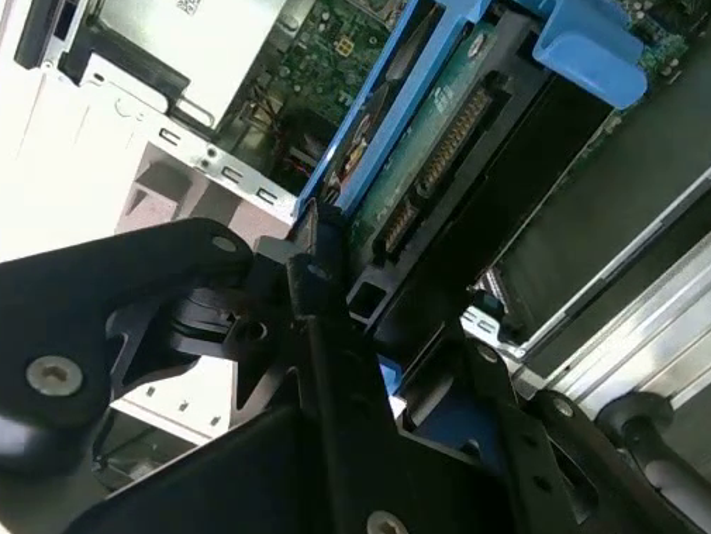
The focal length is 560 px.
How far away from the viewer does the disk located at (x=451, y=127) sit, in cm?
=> Approximately 11.6 centimetres
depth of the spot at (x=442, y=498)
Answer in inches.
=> Approximately 3.1 inches
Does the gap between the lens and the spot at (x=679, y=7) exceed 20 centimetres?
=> Yes
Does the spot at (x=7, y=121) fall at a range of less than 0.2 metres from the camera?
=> No
